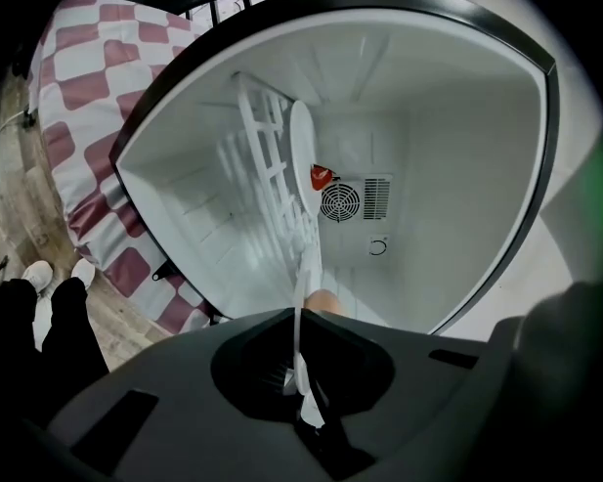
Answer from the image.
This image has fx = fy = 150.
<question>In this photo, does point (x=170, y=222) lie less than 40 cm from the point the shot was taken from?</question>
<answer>yes</answer>
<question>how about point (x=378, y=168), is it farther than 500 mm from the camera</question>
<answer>no</answer>
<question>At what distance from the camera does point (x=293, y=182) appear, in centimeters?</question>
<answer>14.3 cm</answer>
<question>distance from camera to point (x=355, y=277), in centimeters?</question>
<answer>33.4 cm</answer>
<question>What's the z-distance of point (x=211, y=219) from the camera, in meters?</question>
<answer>0.271 m</answer>
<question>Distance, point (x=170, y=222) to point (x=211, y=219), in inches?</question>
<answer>3.4 in</answer>
